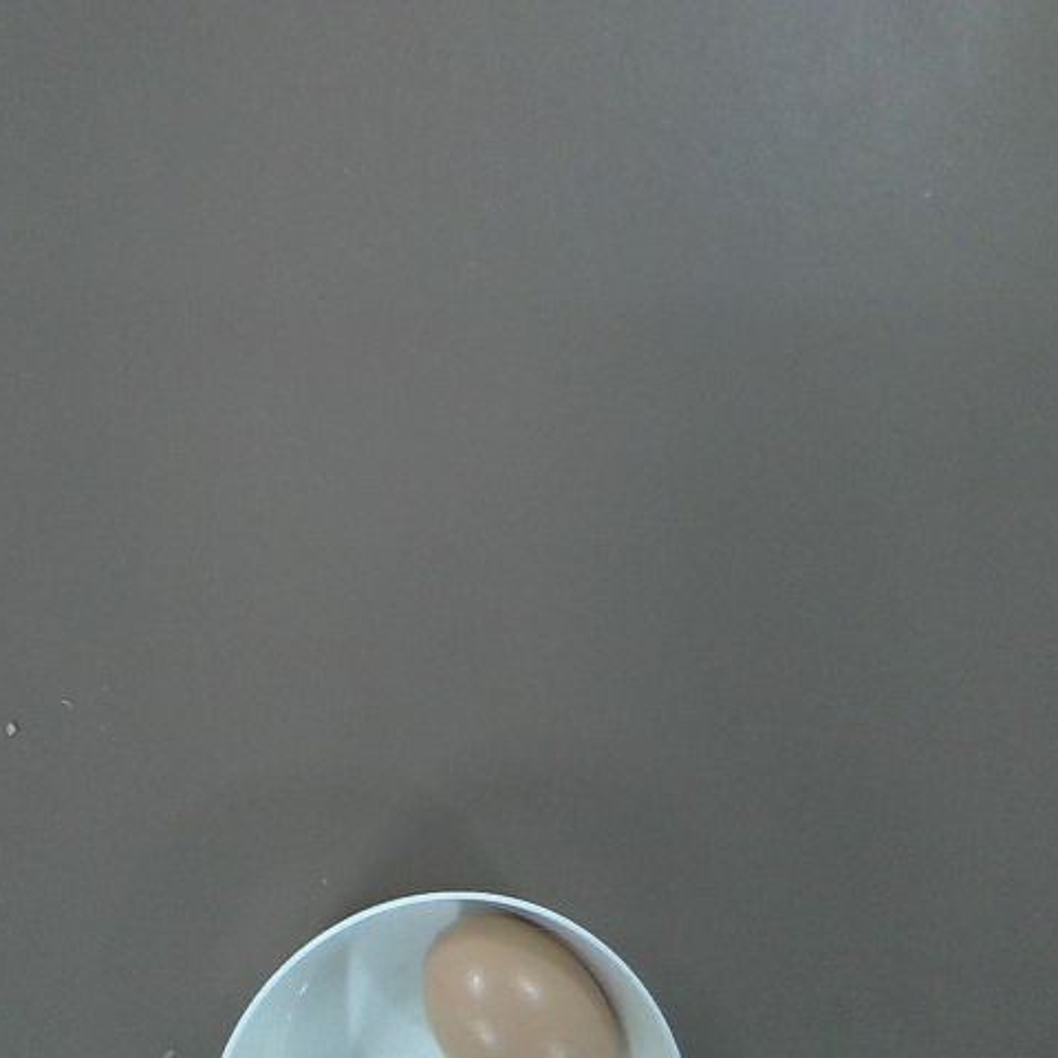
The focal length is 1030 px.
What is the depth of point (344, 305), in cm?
31.3
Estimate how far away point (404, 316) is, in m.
0.315
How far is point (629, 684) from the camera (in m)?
0.312
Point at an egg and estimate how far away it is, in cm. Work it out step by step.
Position in the image: (510, 992)
Endpoints: (424, 986), (598, 986)
Size in pixels = 598 - 424 = 174 px
True size ≈ 4.5 cm
Distance from the camera = focal length · true size / size in pixels = 1030 · 4.5 / 174 = 26.6 cm
